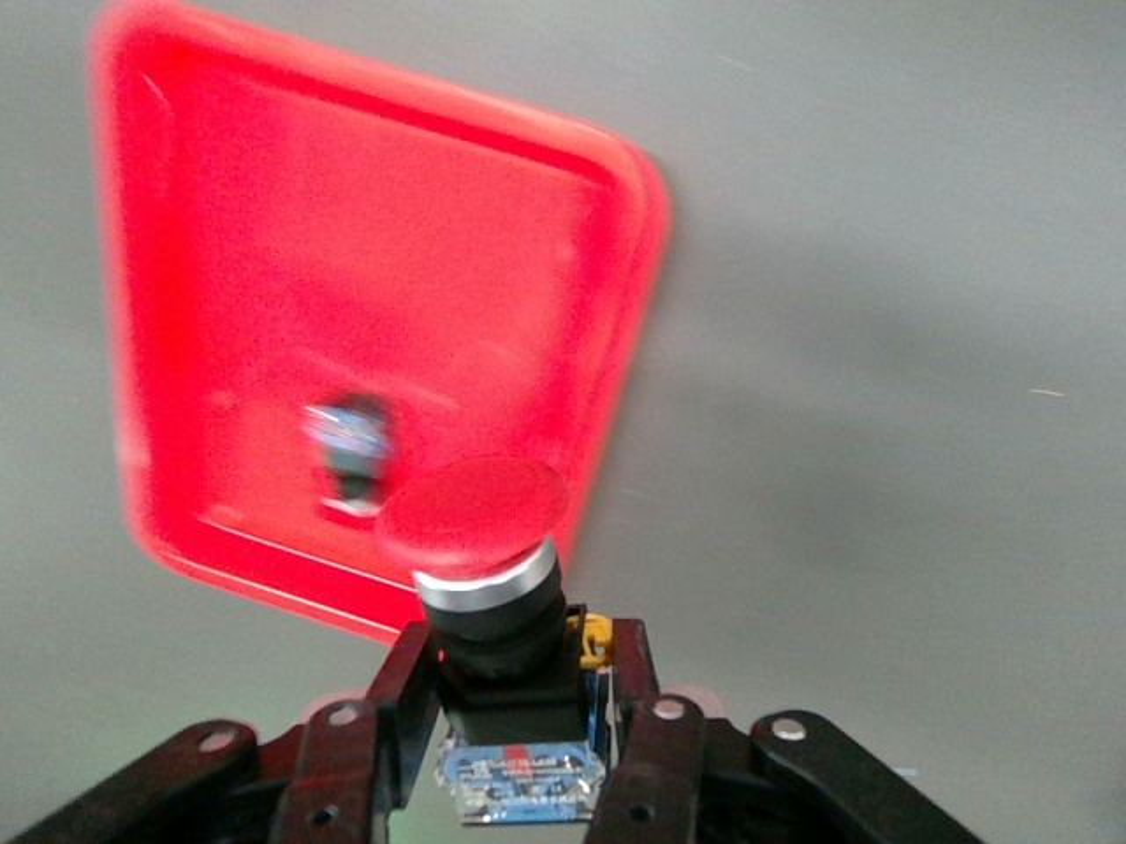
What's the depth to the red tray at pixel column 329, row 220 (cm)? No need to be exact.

Along the camera's viewing axis, the red tray at pixel column 329, row 220 is 35 cm out.

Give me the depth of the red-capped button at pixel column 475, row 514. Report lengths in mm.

The red-capped button at pixel column 475, row 514 sits 129 mm from the camera.

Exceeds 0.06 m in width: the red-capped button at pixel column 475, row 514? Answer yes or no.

no

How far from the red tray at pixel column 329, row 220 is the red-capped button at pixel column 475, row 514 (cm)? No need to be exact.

distance from the red-capped button at pixel column 475, row 514 to the red tray at pixel column 329, row 220 is roughly 27 cm

